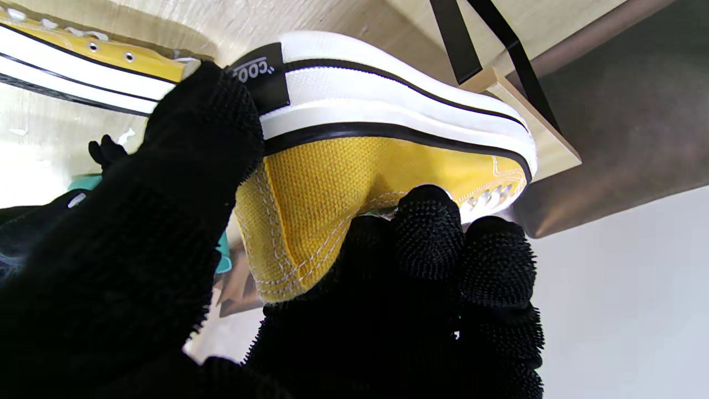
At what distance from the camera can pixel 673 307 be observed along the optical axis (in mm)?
240

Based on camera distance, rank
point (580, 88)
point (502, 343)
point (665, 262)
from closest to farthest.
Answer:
point (502, 343) → point (665, 262) → point (580, 88)

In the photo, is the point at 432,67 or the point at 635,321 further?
the point at 432,67

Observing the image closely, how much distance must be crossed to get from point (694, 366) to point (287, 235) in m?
0.334

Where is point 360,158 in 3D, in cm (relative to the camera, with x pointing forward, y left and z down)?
(10.5, -0.5, -1.8)

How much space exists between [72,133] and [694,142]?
680 millimetres

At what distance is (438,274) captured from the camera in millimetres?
98

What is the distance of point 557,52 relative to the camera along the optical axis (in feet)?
1.112

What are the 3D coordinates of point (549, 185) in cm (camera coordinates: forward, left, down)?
(32.5, -22.0, -2.8)

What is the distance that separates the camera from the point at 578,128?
316mm

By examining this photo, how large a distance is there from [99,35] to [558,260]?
19.41 inches

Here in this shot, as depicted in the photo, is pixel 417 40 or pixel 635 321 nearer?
pixel 635 321

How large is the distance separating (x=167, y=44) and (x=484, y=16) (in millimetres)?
315

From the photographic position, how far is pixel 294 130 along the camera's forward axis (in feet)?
0.313

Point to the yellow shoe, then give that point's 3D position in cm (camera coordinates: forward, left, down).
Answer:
(332,188), at (10.0, 0.5, -0.8)

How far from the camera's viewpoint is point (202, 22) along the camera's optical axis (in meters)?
0.278

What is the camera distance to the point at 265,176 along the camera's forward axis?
9.5 cm

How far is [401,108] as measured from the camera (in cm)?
11.5
